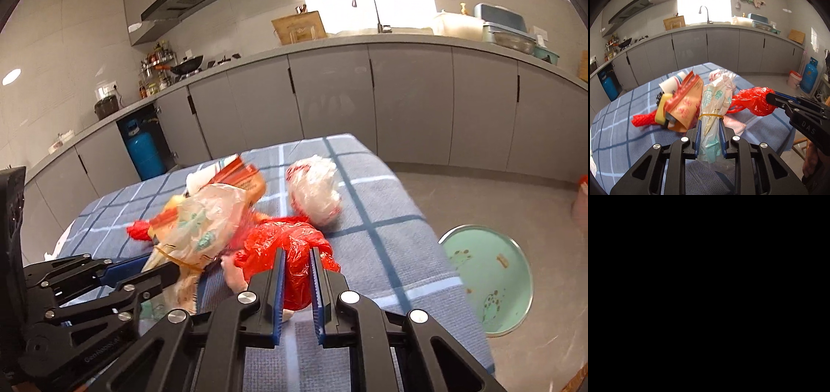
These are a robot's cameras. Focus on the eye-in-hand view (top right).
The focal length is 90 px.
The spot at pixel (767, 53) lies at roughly 43 inches from the camera.
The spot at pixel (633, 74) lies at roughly 44 inches from the camera.
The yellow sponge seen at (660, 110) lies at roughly 7 inches from the camera.
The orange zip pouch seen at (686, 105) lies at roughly 7 inches from the camera.
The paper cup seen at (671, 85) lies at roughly 10 inches from the camera.
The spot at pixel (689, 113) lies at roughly 7 inches from the camera.
